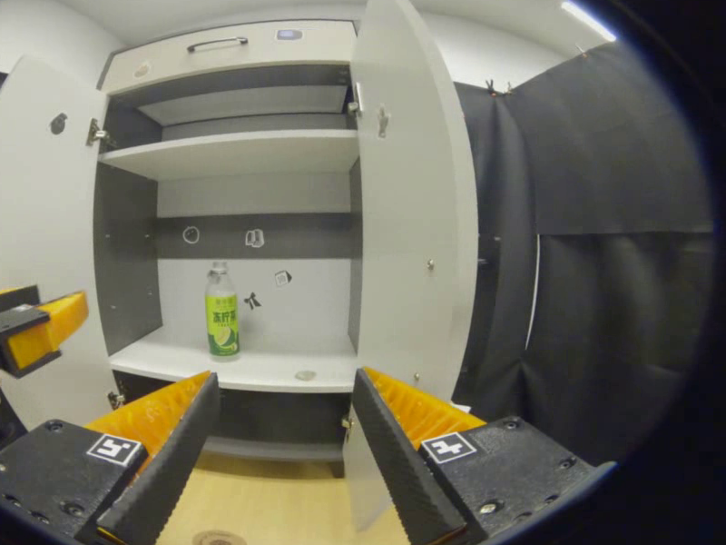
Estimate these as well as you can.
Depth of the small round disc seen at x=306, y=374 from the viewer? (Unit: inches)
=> ~16.8 inches
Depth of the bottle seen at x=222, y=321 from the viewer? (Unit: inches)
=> ~16.9 inches
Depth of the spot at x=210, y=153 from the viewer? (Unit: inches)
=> ~15.1 inches
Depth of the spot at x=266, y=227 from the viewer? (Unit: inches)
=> ~21.8 inches
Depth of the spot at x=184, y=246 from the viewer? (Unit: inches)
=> ~20.9 inches
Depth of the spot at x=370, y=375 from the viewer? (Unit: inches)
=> ~5.6 inches
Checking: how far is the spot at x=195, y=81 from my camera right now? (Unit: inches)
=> ~12.7 inches
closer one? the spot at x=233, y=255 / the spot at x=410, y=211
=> the spot at x=410, y=211
